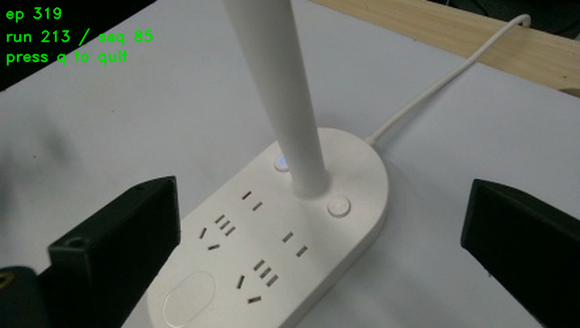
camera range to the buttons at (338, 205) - 187 mm
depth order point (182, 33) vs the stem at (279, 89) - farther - point (182, 33)
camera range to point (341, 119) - 268 mm
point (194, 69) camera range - 359 mm
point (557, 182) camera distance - 196 mm
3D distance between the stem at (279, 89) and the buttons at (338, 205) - 94 mm
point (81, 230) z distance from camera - 63 mm
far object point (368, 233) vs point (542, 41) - point (542, 41)
